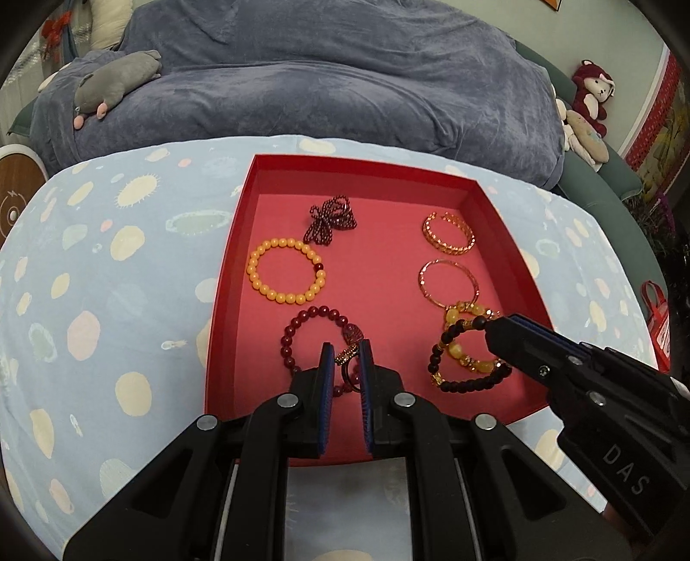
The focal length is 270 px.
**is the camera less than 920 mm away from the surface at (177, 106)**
yes

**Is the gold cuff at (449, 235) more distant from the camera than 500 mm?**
no

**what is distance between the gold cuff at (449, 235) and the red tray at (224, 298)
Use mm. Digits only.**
225

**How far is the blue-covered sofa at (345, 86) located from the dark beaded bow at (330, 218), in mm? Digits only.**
660

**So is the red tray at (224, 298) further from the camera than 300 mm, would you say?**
no

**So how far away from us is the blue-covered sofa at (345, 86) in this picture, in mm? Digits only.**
642

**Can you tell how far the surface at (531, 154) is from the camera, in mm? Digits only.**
773

